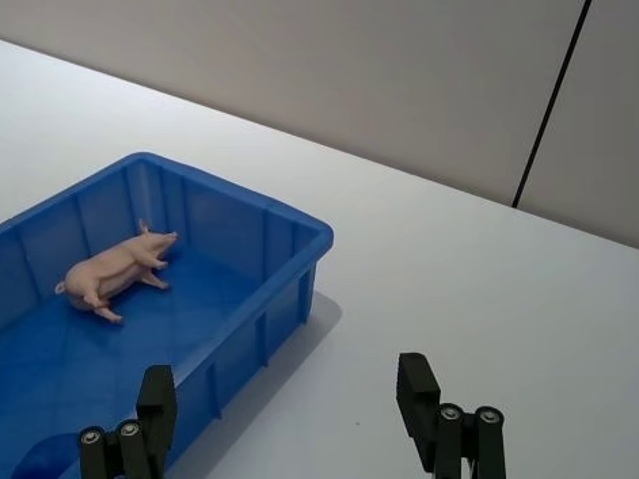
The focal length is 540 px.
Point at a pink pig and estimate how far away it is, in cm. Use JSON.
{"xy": [99, 277], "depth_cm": 36.0}
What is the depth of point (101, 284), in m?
0.360
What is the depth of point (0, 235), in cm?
33.2
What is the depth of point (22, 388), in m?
0.323
